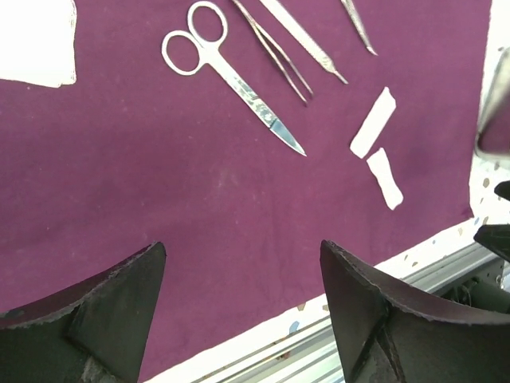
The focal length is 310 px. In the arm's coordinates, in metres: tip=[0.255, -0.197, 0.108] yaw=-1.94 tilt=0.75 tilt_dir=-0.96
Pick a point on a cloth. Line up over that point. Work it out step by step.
Cloth: pixel (133, 155)
Going straight down, the gripper lands at: (189, 201)
Gap right in the picture ≈ -0.036 m
Gap up in the picture ≈ 0.034 m
Picture right, in the arm's axes = (cos(yaw), sin(yaw)) = (cos(-1.94), sin(-1.94)) = (-0.361, -0.933)
Picture up, in the arm's axes = (-sin(yaw), cos(yaw)) = (0.933, -0.361)
Move = gap right × picture right + gap up × picture up = -0.036 × (-0.361, -0.933) + 0.034 × (0.933, -0.361) = (0.045, 0.021) m
Target = tip + move = (0.255, -0.197) + (0.045, 0.021) = (0.300, -0.176) m
Length of the move = √(0.045² + 0.021²) = 0.050 m
Already lined up (within 0.02 m)? 0.050 ≥ 0.02, so no
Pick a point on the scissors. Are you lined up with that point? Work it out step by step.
Scissors: pixel (208, 49)
Going straight down, the gripper lands at: (189, 201)
Gap right in the picture ≈ 0.017 m
Gap up in the picture ≈ 0.103 m
Picture right, in the arm's axes = (cos(yaw), sin(yaw)) = (cos(-1.94), sin(-1.94)) = (-0.361, -0.933)
Picture up, in the arm's axes = (-sin(yaw), cos(yaw)) = (0.933, -0.361)
Move = gap right × picture right + gap up × picture up = 0.017 × (-0.361, -0.933) + 0.103 × (0.933, -0.361) = (0.090, -0.053) m
Target = tip + move = (0.255, -0.197) + (0.090, -0.053) = (0.345, -0.250) m
Length of the move = √(0.090² + (-0.053)²) = 0.104 m
Lined up (within 0.02 m)? 0.104 ≥ 0.02, so no
